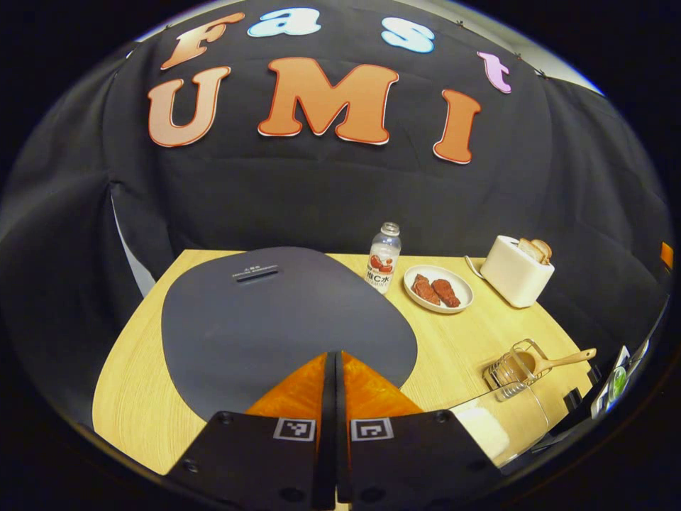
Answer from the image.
deeper of the rice cooker at (x=280, y=319) and the spot at (x=438, y=308) - The spot at (x=438, y=308)
line length the spot at (x=520, y=210) to the rice cooker at (x=280, y=319) - 1.04 metres
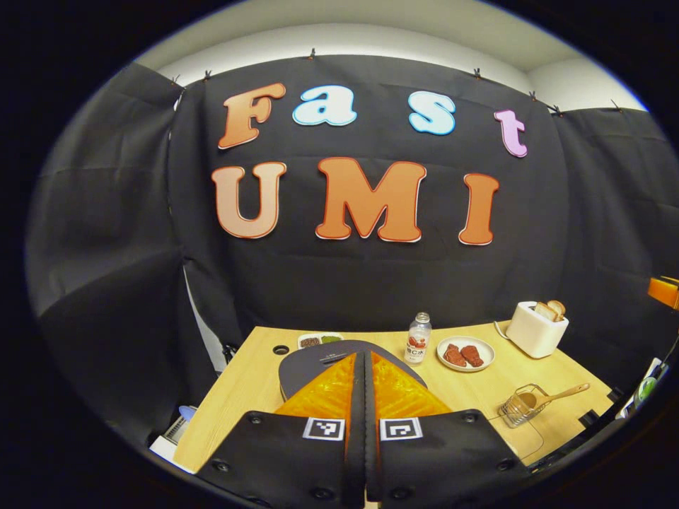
deeper of the dark rice cooker at (x=306, y=364) and the small bottle at (x=419, y=338) - The small bottle
line length the small bottle at (x=419, y=338) to the wooden table at (x=246, y=396) - 0.51 metres
